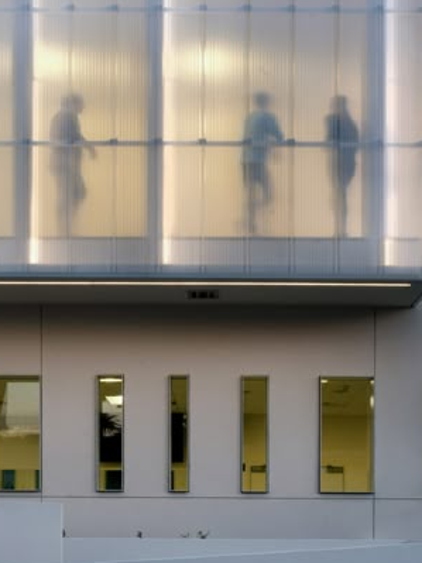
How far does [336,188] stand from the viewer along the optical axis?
1301 centimetres

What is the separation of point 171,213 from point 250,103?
5.66 feet

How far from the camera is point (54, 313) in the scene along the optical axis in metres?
15.5

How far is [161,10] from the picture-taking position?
1302 cm

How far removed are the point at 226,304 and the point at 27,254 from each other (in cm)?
344

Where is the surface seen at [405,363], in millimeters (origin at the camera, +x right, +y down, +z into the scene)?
(2905, 1216, 15530)

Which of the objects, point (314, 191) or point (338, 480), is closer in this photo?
point (314, 191)

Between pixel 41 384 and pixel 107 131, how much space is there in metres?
4.45

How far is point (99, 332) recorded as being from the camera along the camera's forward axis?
50.8 ft

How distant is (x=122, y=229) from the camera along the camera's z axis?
42.8 feet

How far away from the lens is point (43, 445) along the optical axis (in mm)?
15448

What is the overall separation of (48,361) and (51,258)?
2.92 m

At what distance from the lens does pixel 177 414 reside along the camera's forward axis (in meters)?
15.5

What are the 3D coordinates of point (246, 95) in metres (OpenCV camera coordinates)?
(0.45, -2.37, 12.96)

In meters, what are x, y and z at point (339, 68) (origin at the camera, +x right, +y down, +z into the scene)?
(1.63, -2.71, 12.96)

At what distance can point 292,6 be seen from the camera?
12948 mm

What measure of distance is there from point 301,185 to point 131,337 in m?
3.96

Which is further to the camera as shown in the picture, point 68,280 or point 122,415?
point 122,415

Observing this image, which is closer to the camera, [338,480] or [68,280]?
[68,280]

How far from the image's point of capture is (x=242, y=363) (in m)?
15.4

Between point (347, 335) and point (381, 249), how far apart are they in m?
2.79
